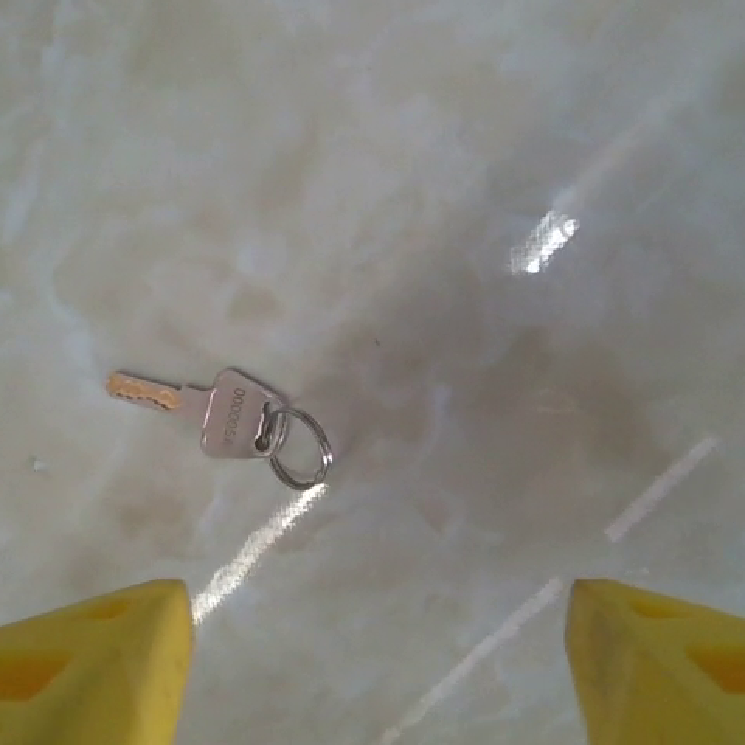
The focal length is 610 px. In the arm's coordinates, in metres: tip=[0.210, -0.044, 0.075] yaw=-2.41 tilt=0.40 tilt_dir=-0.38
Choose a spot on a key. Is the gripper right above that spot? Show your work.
Key: pixel (236, 415)
Where the gripper would land: (425, 491)
Offset right in the image ≈ -0.051 m
Offset up in the image ≈ 0.019 m
Image right, in the arm's axes = (cos(yaw), sin(yaw)) = (cos(-2.41), sin(-2.41)) = (-0.744, -0.668)
Image up, in the arm's axes = (-sin(yaw), cos(yaw)) = (0.668, -0.744)
Move = offset right × image right + offset up × image up = -0.051 × (-0.744, -0.668) + 0.019 × (0.668, -0.744) = (0.051, 0.020) m
Goal = tip + move = (0.210, -0.044) + (0.051, 0.020) = (0.261, -0.024) m
Distance to move = √(0.051² + 0.020²) = 0.055 m
Lined up (within 0.02 m)? 0.055 ≥ 0.02, so no
